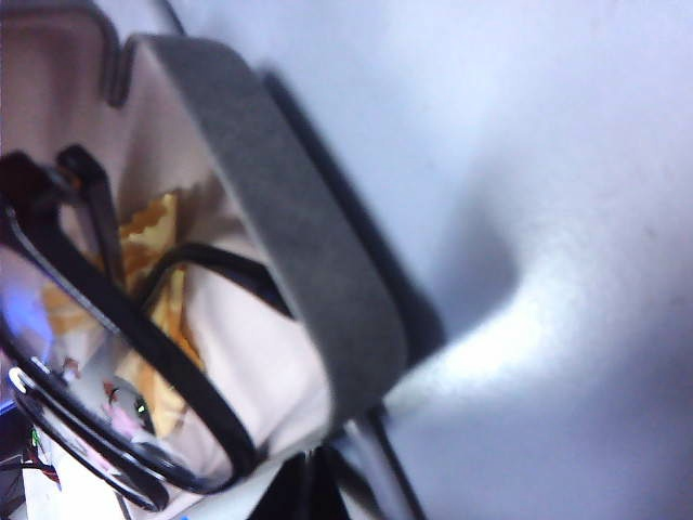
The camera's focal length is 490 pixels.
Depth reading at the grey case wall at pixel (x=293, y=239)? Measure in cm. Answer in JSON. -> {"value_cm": 6.6}
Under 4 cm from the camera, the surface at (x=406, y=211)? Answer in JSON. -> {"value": false}
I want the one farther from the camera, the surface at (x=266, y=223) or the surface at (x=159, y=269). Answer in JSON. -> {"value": "surface at (x=159, y=269)"}
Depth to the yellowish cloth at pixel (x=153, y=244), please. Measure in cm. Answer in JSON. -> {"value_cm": 8.6}
